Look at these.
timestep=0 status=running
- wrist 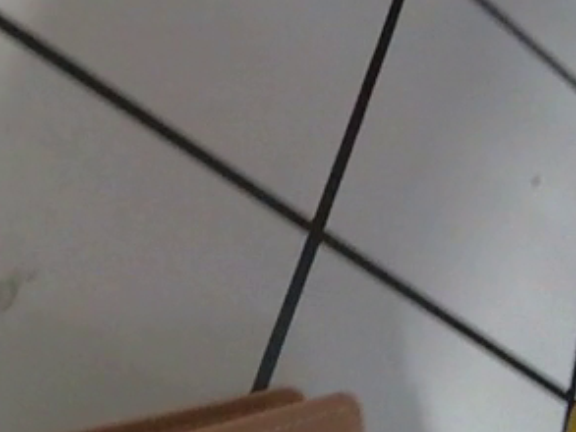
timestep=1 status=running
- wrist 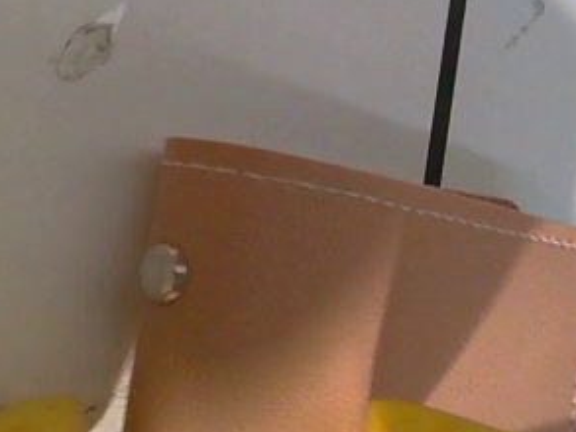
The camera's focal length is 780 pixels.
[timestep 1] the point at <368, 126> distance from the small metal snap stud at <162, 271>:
48 millimetres
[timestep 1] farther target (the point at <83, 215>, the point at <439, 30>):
The point at <439, 30>
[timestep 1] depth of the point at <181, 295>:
88 millimetres
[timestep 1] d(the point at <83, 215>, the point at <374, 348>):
40 millimetres
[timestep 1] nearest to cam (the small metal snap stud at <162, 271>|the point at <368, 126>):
The small metal snap stud at <162, 271>
